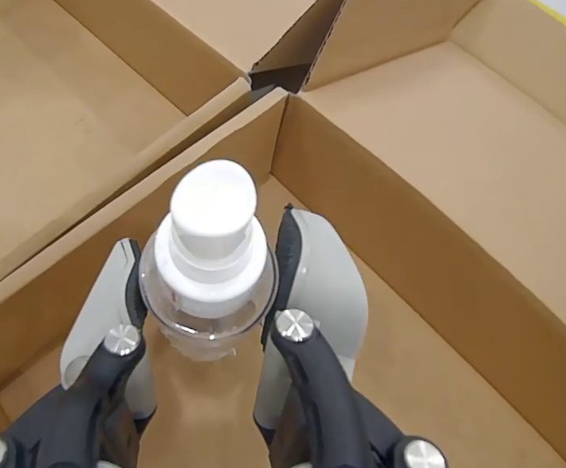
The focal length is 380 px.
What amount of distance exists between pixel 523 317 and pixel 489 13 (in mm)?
259

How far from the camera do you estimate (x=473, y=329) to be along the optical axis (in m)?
0.203

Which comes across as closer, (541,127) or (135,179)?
(135,179)

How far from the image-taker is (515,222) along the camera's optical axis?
7.51 inches

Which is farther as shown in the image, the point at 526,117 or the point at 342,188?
the point at 526,117

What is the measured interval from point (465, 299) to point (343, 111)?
0.109m

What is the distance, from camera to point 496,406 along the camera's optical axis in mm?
213

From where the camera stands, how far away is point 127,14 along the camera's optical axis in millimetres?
225

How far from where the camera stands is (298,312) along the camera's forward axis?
94 millimetres

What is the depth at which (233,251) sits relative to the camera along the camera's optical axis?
0.085 metres

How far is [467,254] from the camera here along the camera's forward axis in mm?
179

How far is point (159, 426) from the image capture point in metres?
0.181

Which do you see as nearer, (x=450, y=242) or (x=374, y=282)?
(x=450, y=242)

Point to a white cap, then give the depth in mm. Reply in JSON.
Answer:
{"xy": [211, 252], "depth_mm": 83}

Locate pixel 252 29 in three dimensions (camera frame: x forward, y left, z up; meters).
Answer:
(0.230, 0.020, 0.124)

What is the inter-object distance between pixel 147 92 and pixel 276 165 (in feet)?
0.361

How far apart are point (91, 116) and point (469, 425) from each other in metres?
0.293

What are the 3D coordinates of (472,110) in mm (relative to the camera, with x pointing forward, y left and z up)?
(251, -115, 76)
